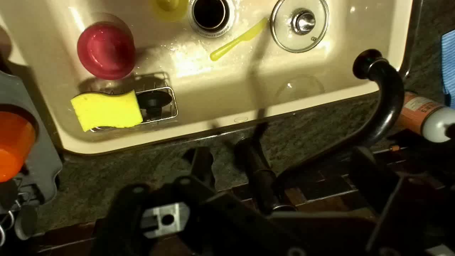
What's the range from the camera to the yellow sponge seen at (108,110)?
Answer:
513 mm
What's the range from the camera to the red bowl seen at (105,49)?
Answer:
581 mm
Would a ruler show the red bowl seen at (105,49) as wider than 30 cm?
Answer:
no
